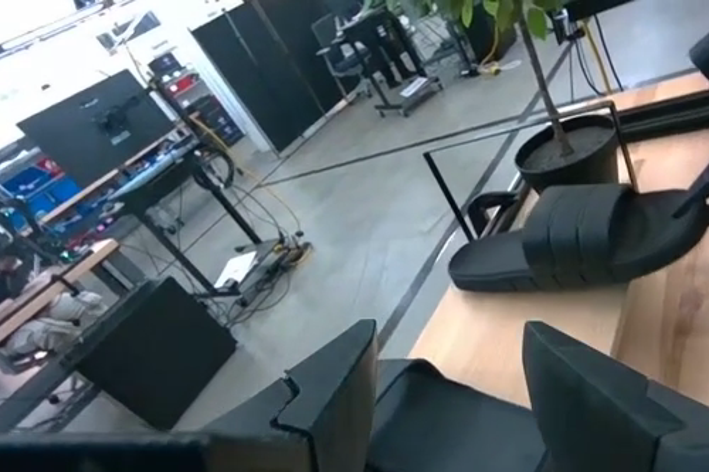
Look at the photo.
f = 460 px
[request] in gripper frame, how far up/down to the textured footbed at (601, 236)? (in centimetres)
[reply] down 5 centimetres
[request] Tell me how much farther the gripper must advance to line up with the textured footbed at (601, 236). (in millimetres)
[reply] around 242 millimetres
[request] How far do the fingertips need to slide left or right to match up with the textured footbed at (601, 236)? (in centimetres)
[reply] right 14 centimetres
